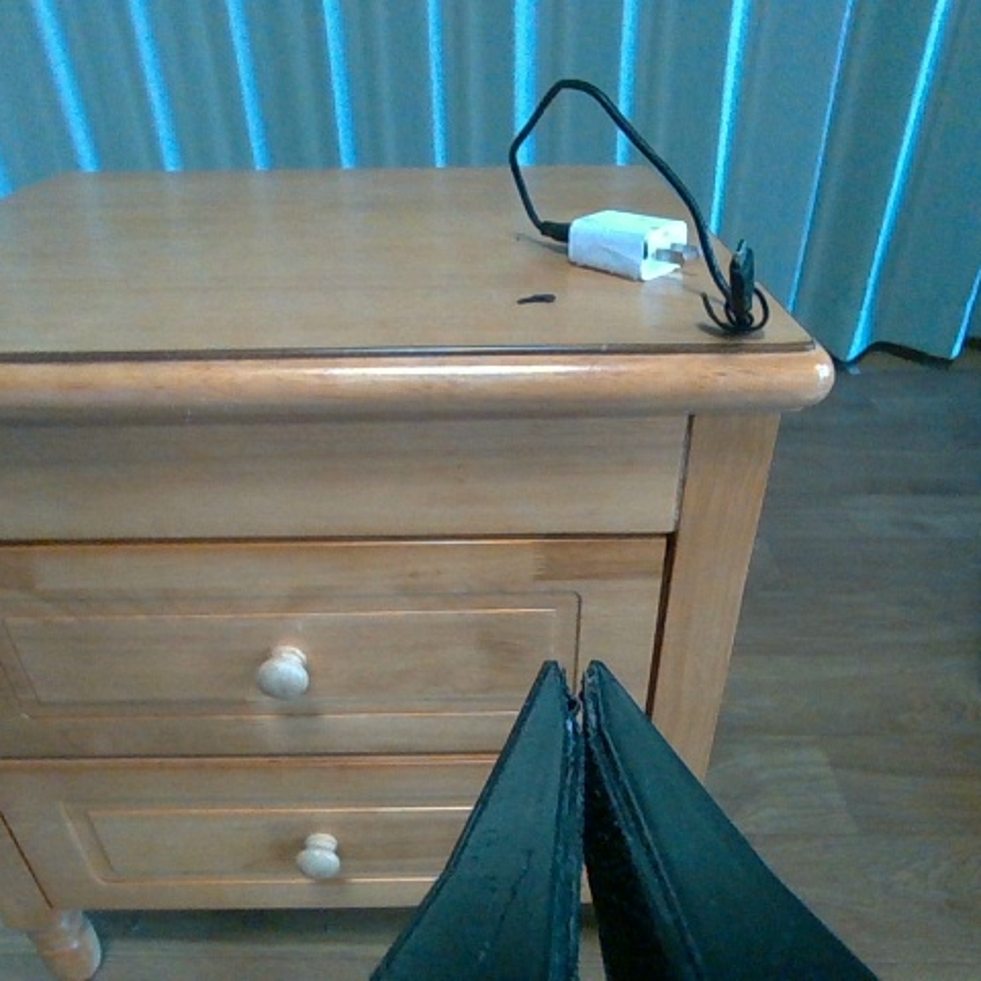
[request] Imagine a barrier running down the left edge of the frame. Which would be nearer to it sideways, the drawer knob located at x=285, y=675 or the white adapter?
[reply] the drawer knob
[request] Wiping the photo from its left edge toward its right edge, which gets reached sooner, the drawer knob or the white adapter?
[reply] the drawer knob
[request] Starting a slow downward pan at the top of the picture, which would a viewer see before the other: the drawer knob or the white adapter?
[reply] the white adapter
